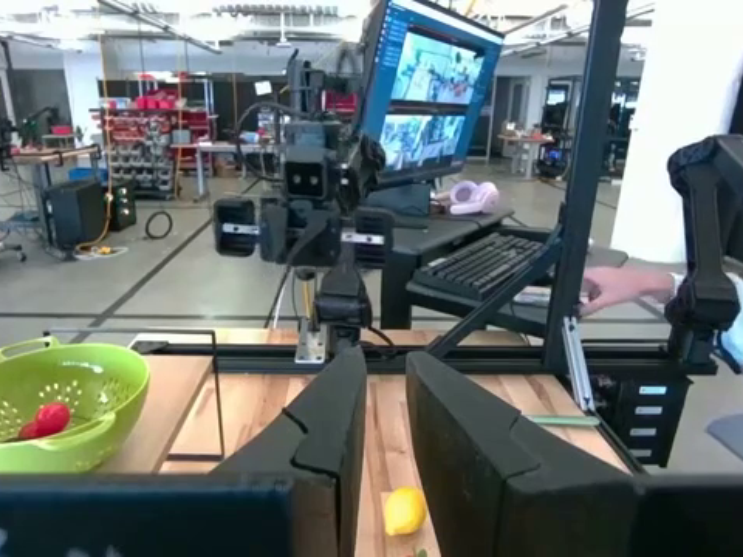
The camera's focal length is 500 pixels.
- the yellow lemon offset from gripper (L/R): 49 mm to the right
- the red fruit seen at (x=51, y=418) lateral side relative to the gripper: left
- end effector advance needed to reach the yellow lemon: 265 mm
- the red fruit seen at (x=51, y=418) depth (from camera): 447 mm
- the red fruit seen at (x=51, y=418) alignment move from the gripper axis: 270 mm to the left, 211 mm down
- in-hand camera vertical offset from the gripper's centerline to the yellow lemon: 289 mm down
